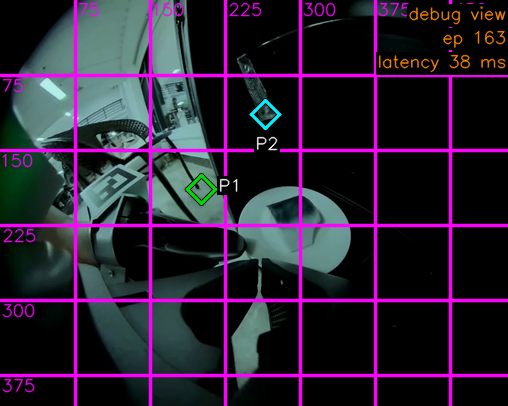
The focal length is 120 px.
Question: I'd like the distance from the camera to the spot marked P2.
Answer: 114 mm.

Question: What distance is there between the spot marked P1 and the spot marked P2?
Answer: 752 mm.

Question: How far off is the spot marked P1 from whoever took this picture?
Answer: 753 mm.

